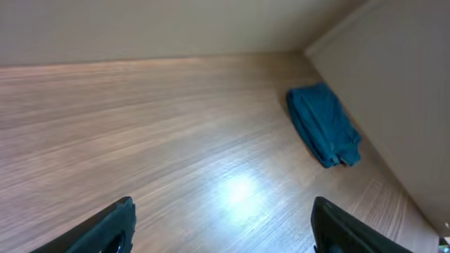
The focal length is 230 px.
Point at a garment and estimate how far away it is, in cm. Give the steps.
Pixel: (330, 136)
Edge pixels: (301, 87), (346, 163)
Size in pixels = √((346 - 301)² + (163 - 87)²) = 88 px
True size ≈ 24.6 cm
Depth = focal length × true size / size in pixels = 230 × 24.6 / 88 = 64.3 cm
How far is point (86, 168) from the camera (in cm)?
30.3
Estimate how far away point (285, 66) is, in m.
0.76
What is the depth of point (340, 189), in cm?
57.7
